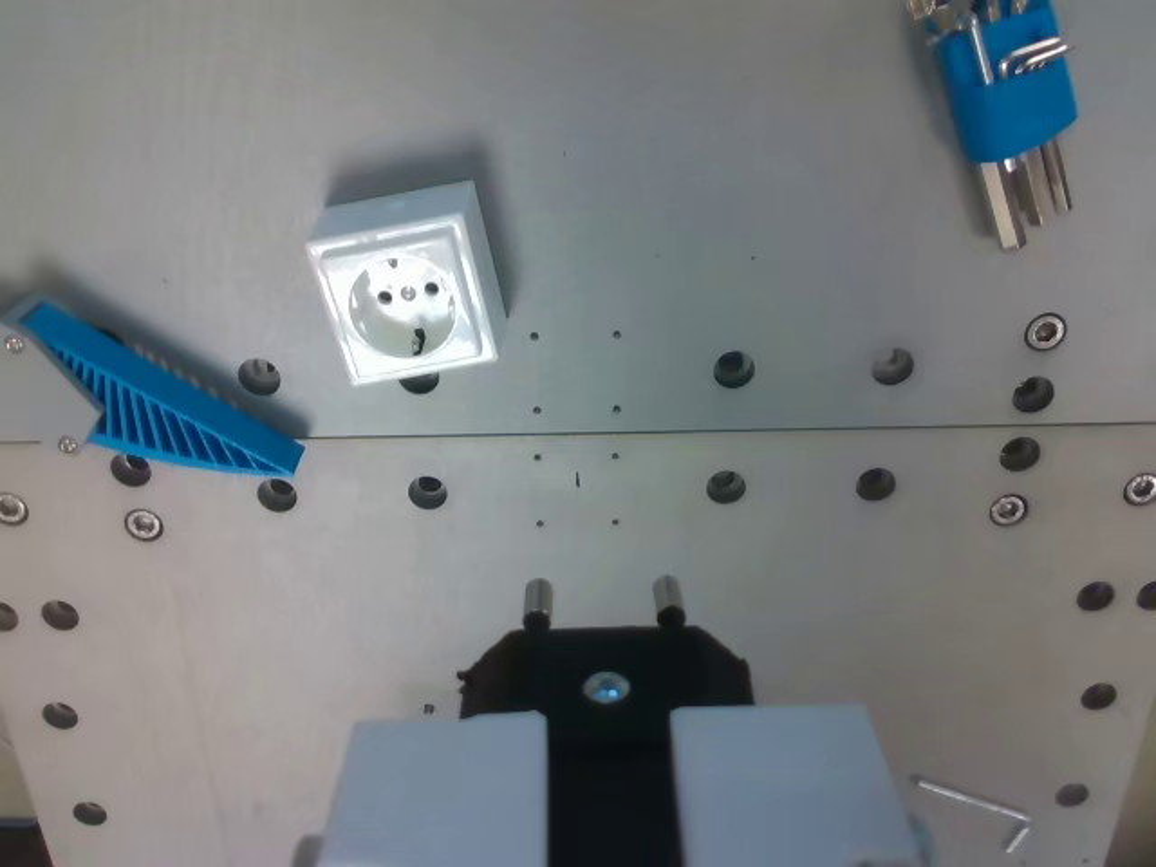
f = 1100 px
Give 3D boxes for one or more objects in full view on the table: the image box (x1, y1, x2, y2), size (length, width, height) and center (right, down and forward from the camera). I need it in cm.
- white power socket: [307, 182, 506, 385]; [6.3, 6.1, 5.3]; [-6.4, -6.3, 44.1] cm
- blue ribbed plastic part: [20, 302, 303, 477]; [12.0, 3.5, 3.4]; [-17.8, -1.2, 47.7] cm

